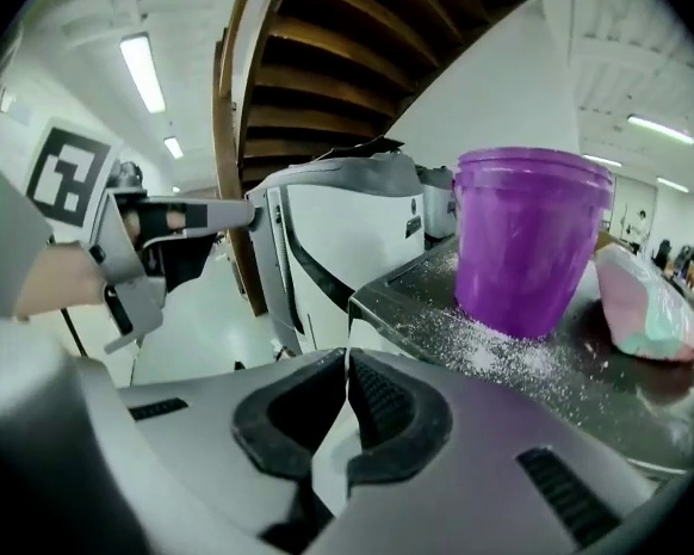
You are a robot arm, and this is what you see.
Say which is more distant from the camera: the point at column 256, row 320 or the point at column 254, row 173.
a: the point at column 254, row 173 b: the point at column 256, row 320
b
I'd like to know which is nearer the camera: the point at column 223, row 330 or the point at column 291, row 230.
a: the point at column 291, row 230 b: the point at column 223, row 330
a
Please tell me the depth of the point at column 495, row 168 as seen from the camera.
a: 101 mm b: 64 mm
a
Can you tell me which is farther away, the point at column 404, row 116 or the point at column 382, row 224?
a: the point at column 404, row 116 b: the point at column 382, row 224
a
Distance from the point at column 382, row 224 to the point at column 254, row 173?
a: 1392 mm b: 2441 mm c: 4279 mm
a
